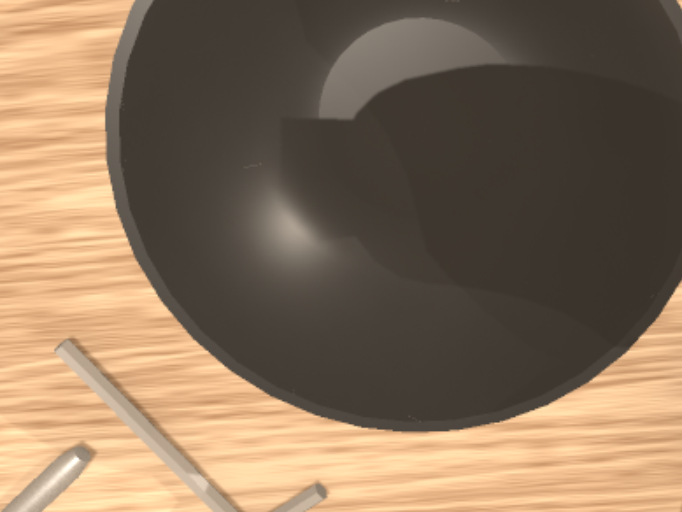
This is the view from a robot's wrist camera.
Relative to point x=463, y=139, the plug at x=35, y=497 is further back by 54 mm.
The depth gap between the bowl at x=411, y=137 and the farther point x=248, y=409 is 42 mm.
The hex key at x=179, y=462 is at a depth of 305 mm.
The distance from the camera to point x=255, y=18 is 242 mm.
